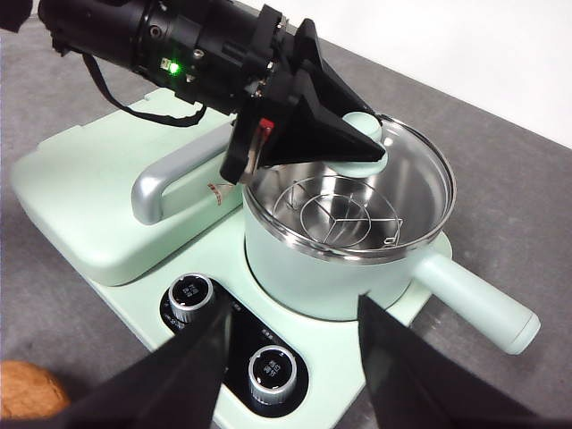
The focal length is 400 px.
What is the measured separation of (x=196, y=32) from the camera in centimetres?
21.9

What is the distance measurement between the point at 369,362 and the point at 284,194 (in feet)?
0.822

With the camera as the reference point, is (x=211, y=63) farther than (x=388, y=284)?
No

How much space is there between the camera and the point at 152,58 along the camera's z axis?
22.7 cm

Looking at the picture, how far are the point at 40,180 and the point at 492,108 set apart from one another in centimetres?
61.6

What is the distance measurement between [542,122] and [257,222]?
520 millimetres

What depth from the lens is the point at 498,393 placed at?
0.072m

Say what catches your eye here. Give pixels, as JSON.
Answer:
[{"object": "wire steaming rack", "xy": [344, 214]}]

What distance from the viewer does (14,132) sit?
527 millimetres

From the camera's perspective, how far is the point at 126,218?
1.086ft

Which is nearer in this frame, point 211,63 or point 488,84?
point 211,63

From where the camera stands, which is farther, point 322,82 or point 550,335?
point 550,335

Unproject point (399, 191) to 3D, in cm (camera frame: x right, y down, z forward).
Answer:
(9.0, -1.8, 34.2)

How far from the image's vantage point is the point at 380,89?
25.90 inches

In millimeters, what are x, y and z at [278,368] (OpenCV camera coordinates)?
(-10, 105, 274)

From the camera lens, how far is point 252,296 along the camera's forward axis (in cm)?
33.1

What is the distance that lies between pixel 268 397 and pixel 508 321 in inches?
6.40

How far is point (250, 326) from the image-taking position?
0.312 metres
